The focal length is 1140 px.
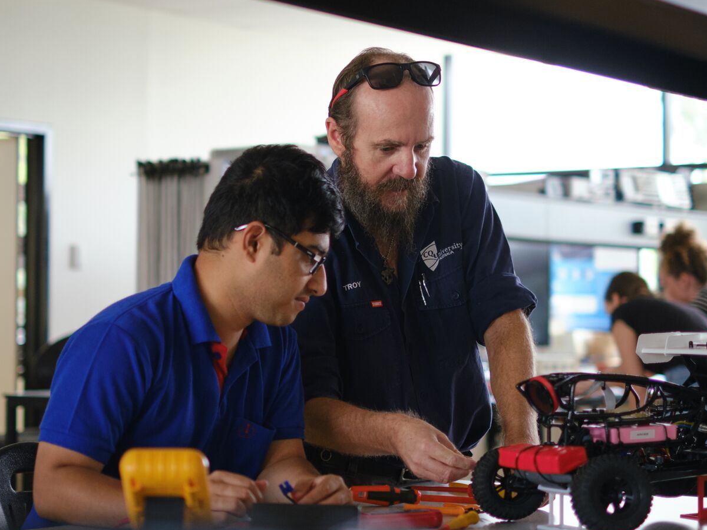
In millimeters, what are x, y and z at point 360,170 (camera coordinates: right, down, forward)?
(11, -163, 1966)

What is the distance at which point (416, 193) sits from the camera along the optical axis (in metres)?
1.98

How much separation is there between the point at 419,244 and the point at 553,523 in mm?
697

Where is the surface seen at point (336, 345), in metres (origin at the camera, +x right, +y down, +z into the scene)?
(-0.03, 0.14, 1.95)

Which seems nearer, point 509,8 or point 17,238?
point 509,8

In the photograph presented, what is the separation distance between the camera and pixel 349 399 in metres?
1.96

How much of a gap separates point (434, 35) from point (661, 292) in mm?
5027

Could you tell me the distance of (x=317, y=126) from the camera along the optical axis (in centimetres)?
778

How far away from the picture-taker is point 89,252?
6485mm

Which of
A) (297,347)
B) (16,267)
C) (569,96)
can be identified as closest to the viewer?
(297,347)

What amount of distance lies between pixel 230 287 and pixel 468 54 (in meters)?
6.30

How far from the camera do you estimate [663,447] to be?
1427 millimetres

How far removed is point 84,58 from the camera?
6.52 metres

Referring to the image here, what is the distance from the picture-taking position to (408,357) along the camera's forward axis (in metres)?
1.98

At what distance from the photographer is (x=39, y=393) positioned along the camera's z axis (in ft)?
15.5

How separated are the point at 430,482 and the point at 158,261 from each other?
4.74 metres

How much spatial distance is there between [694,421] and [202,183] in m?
4.93

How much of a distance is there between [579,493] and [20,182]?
5444 millimetres

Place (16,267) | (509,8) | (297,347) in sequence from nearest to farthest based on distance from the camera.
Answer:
(509,8) < (297,347) < (16,267)

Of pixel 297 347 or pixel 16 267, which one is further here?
pixel 16 267

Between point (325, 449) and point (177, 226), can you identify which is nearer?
point (325, 449)

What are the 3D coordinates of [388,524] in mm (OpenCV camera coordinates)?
(42, 310, 1345)

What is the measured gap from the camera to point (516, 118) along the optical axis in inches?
298
